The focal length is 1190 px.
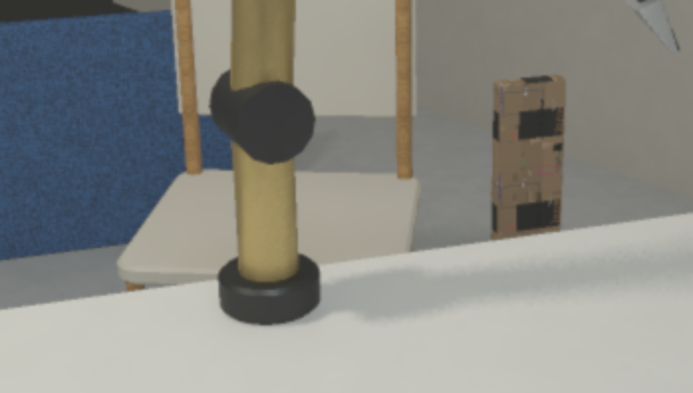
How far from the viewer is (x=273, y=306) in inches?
42.05

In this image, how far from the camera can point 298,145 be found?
103.1 centimetres

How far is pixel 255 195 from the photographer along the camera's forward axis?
3.443 feet

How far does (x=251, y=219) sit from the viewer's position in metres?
1.061

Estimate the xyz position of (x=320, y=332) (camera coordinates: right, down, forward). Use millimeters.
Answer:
(-23, 120, 1064)

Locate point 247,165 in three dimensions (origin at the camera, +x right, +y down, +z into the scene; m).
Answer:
(-0.087, -0.027, 1.042)

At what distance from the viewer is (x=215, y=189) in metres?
2.072

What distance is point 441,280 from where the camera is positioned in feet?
3.784

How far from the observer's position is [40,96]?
2804mm

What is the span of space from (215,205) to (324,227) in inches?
8.32

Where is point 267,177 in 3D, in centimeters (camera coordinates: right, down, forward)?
(-7.0, -1.7, 104.3)

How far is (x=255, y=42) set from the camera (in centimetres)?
100.0

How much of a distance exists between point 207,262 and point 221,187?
1.013 ft

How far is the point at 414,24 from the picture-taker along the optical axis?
78.75 inches
